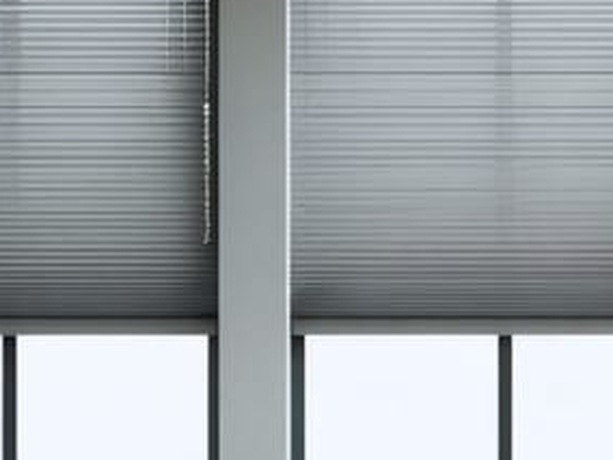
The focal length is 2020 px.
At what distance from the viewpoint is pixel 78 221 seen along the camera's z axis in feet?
25.1

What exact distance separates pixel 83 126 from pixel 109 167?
0.18 m

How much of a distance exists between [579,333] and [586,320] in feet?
0.18

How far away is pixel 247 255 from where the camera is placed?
7534 mm

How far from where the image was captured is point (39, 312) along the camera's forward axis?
302 inches

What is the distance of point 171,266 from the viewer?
25.0 feet

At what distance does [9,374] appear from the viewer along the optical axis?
25.4 ft

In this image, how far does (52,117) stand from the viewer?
7.69 m

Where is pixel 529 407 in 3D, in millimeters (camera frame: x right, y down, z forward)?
(826, 658, 7482)

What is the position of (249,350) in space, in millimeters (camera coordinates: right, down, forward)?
(-208, 445, 7518)

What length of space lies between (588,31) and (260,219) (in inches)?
54.9

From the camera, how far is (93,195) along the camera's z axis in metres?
7.66

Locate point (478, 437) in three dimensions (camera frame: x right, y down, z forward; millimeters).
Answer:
(634, 771, 7502)

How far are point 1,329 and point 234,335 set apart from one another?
87cm

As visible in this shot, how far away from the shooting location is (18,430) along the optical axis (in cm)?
774

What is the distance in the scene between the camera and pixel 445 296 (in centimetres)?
745

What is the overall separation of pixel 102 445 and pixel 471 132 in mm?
1812

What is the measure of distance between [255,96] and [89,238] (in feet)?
2.67
